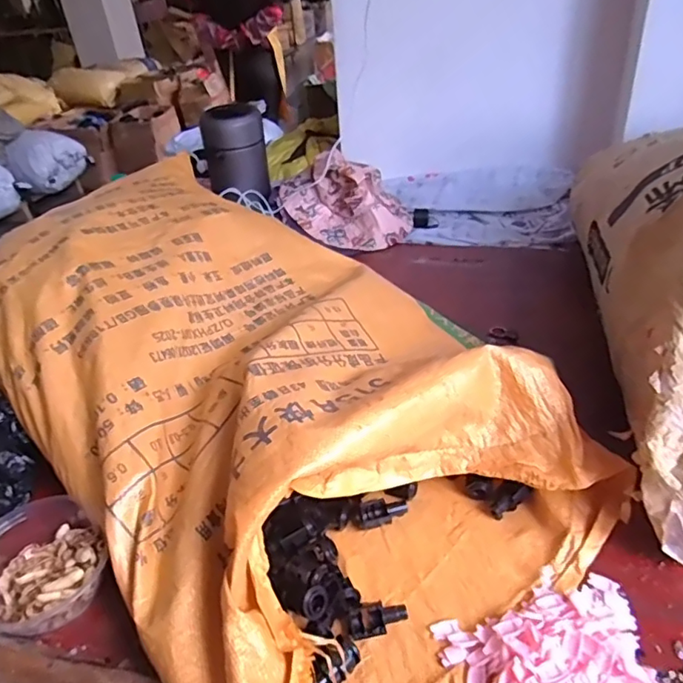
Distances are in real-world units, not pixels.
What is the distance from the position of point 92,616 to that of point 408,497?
331 mm

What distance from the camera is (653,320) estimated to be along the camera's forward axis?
21.93 inches

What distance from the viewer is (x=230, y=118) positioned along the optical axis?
1.138 m

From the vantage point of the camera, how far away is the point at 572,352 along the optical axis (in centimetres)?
73.0

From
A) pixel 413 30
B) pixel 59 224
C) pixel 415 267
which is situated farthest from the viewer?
pixel 413 30

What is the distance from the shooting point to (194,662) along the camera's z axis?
0.416 metres

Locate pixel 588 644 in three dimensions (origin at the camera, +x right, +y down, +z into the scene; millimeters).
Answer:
(196, 240, 439)

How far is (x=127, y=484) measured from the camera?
0.503 meters

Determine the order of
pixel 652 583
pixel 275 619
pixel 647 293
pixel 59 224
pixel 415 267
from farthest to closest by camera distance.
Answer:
pixel 415 267 > pixel 59 224 > pixel 647 293 > pixel 652 583 > pixel 275 619

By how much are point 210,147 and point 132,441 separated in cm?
84.0

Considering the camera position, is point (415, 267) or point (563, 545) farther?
point (415, 267)

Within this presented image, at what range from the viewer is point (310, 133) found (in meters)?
1.474

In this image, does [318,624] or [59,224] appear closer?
[318,624]

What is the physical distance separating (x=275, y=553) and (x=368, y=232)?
0.718 meters

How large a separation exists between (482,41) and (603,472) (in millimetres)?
967

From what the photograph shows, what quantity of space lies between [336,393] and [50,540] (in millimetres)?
335

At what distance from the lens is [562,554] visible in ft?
1.705

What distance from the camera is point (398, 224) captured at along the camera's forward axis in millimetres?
1109

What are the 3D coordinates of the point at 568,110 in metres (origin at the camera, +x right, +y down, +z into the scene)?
(0.473, -0.482, 1.142)

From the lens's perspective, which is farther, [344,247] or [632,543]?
[344,247]

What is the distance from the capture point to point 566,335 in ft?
2.513

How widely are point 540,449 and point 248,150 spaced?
0.913 m

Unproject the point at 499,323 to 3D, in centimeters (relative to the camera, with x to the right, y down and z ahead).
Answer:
(24.6, -2.9, 85.5)
